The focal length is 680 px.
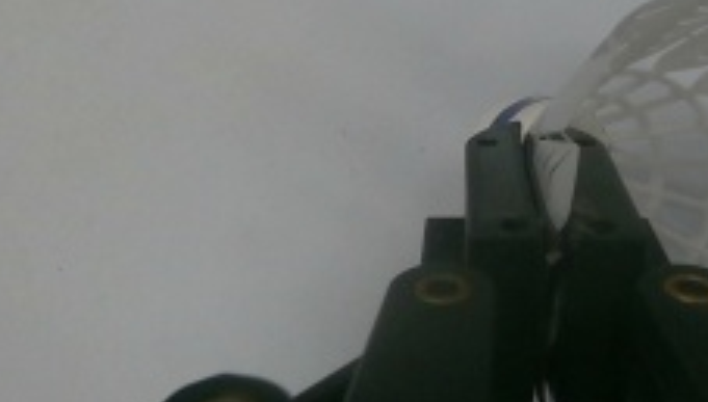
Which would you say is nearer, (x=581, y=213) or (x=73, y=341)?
(x=581, y=213)

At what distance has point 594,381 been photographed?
77 mm

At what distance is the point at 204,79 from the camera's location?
0.186 metres

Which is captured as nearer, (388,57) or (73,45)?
(388,57)

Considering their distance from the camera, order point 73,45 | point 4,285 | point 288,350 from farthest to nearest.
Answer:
point 73,45
point 4,285
point 288,350

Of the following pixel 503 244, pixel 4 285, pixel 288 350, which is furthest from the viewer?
pixel 4 285

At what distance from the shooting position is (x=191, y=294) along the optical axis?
162 millimetres

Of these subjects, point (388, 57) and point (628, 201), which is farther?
point (388, 57)

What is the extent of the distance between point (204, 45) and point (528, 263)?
13.7cm

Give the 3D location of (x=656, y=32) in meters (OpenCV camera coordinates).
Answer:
(0.061, -0.034, 0.128)

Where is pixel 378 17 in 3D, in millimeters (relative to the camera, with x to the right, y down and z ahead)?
(7, -50, 181)

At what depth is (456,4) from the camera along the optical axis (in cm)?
17.7

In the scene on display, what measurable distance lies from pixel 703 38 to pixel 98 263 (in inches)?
5.72

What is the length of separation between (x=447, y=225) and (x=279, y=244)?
7.0cm

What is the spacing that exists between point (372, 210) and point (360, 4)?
0.201 ft

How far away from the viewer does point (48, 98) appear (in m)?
0.196

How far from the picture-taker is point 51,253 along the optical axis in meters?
0.176

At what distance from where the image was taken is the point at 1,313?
0.172 meters

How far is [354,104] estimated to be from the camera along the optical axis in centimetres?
17.2

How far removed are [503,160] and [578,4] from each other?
0.288 ft

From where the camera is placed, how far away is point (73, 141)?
0.188m

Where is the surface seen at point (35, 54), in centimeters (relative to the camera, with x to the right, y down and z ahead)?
(-8.8, -4.2, 20.3)

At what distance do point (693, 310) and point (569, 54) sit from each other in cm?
11.1
